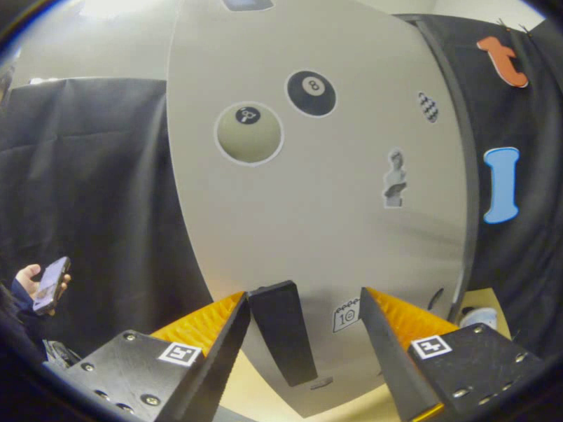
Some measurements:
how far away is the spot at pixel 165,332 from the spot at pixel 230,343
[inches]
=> Approximately 1.3 in.
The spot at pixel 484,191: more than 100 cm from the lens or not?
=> No.
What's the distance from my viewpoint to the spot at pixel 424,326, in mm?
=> Approximately 83 mm.
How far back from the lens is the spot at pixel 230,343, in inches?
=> Approximately 3.8 in.
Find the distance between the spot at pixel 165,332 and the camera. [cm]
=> Approximately 8.7 cm.
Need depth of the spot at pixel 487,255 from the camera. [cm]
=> Approximately 58.5 cm.
